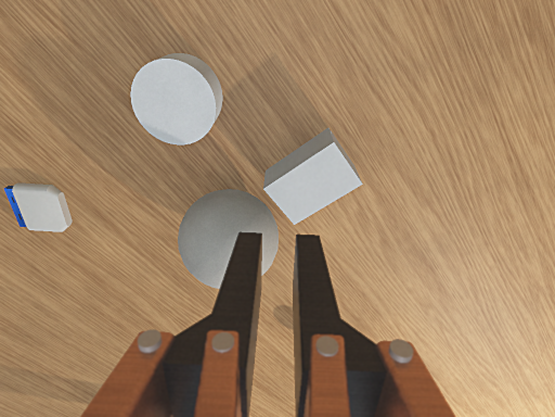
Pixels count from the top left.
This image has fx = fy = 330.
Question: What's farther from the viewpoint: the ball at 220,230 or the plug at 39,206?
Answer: The plug, by depth.

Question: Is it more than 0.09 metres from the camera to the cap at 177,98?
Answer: yes

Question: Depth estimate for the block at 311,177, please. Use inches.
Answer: Around 8.1 inches.

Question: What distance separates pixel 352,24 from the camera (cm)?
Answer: Somewhere near 18.7 centimetres.

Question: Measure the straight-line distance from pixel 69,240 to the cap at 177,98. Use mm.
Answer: I'd say 166 millimetres.

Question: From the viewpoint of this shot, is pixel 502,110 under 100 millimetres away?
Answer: no

